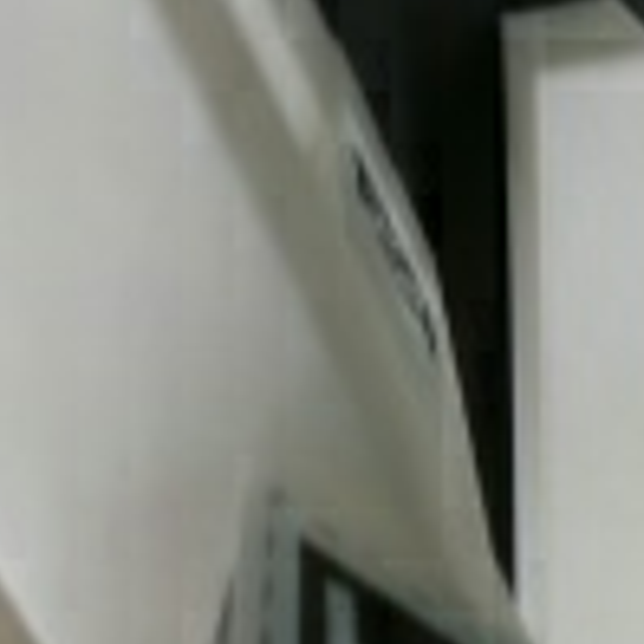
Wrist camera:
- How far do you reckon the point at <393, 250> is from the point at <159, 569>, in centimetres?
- About 6.9 centimetres, straight-line.
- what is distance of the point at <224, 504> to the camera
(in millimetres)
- It's roughly 100 millimetres from the lens.
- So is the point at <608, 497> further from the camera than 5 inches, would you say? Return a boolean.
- True
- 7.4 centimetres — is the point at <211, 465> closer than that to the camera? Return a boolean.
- False
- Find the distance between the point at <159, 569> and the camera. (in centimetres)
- Roughly 10.1 centimetres.
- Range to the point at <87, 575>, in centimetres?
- The camera is 10.1 centimetres from the point at <87, 575>.
